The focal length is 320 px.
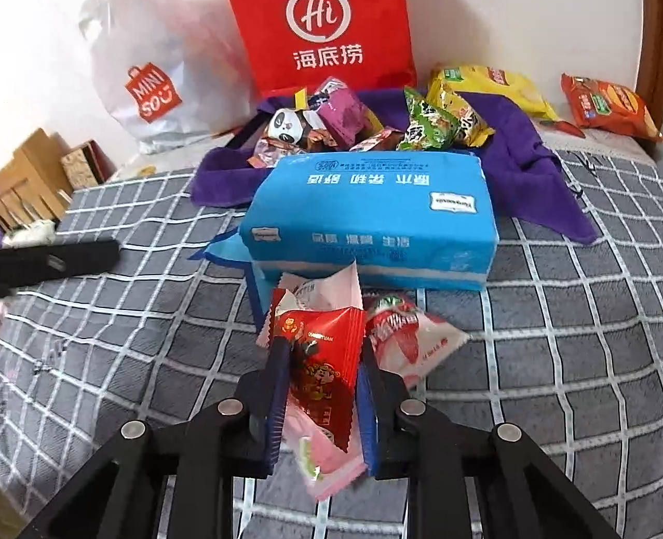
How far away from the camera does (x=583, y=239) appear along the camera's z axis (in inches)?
7.83

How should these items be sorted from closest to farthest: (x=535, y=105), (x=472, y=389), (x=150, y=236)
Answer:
(x=472, y=389) < (x=150, y=236) < (x=535, y=105)

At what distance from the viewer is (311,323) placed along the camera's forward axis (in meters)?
0.113

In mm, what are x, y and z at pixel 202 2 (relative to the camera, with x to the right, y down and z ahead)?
(-214, -452, 366)

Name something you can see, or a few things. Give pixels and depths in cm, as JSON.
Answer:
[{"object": "pink packet", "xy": [323, 462], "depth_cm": 12.1}, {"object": "red packet", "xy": [323, 369], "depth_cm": 11.0}]

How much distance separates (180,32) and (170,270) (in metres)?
0.344

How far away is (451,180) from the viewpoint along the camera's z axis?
0.597 ft

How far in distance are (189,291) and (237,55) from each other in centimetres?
39.4

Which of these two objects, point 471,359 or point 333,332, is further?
point 471,359

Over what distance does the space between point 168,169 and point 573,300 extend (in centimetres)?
49.7

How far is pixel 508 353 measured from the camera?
0.164 metres

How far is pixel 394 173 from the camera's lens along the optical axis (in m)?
0.194

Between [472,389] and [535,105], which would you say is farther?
[535,105]

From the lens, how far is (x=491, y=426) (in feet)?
0.446

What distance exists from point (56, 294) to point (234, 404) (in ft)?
1.154

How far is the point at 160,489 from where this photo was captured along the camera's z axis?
0.187 ft

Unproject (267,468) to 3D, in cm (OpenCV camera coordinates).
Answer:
(-1.5, 4.8, 6.5)

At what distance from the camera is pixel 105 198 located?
0.371m
